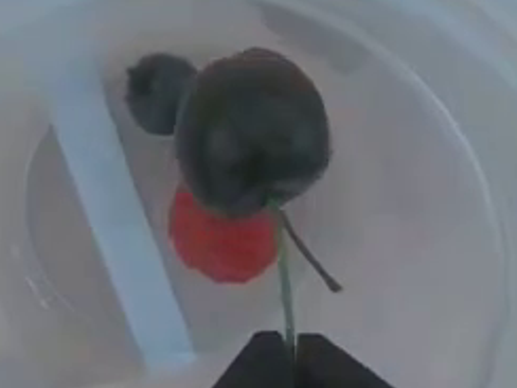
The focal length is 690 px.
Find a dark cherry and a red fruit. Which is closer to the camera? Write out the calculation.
Dark cherry: at (255, 128), depth ~ 10.8 cm
Red fruit: at (217, 236), depth ~ 13.9 cm
Comparison: 10.8 < 13.9
Answer: dark cherry
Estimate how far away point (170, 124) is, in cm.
13.8
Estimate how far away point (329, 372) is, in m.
0.091
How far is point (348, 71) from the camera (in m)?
0.144
